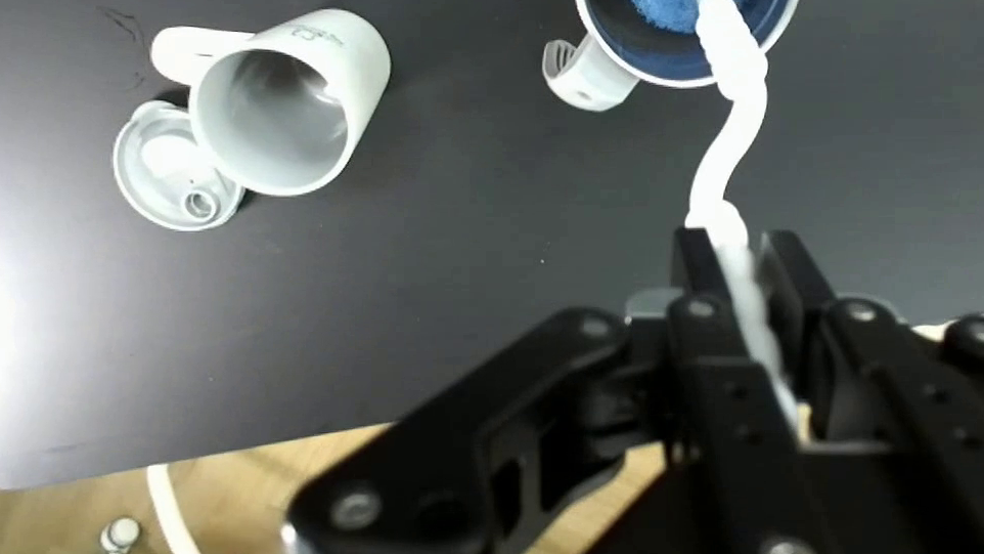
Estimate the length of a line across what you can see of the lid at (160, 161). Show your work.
Actual size ≈ 9.0 cm
Edge pixels: (129, 119), (210, 227)
Size in pixels = √((210 − 129)² + (227 − 119)²) = 135 px
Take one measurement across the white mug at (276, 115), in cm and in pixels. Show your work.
Actual size ≈ 8.9 cm
Edge pixels: (267, 29), (286, 195)
Size in pixels = √((286 − 267)² + (195 − 29)²) = 167 px
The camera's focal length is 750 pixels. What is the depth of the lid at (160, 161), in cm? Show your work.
Distance from the camera = focal length × actual size ÷ size in pixels = 750 × 9.0 ÷ 135 = 50.0 cm
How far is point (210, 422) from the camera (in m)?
0.638
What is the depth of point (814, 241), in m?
0.590
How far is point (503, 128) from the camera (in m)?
0.538
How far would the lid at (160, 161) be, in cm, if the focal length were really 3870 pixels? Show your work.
Distance from the camera = focal length × actual size ÷ size in pixels = 3870 × 9.0 ÷ 135 = 258.0 cm
